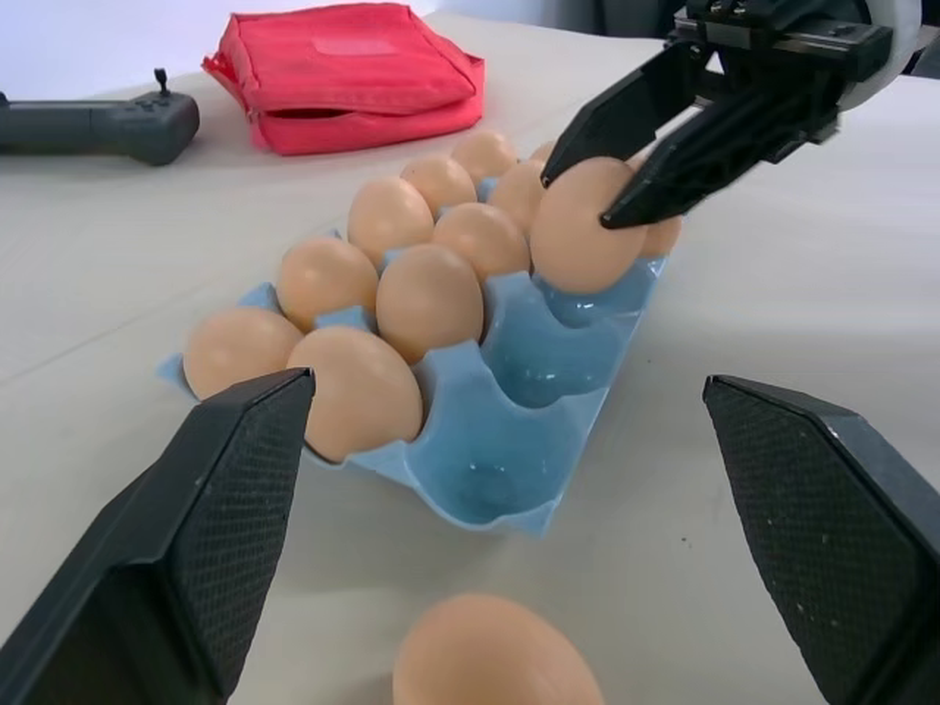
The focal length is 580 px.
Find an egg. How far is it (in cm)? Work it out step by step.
Location: (478, 649)
Opposite edges: (400, 649), (576, 649)
Apparent size = 576 − 400 = 176 px
True size ≈ 3.9 cm
Depth = focal length × true size ÷ apparent size = 580 × 3.9 ÷ 176 = 12.9 cm
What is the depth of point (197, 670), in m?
0.063
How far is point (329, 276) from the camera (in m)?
0.218
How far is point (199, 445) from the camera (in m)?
0.068
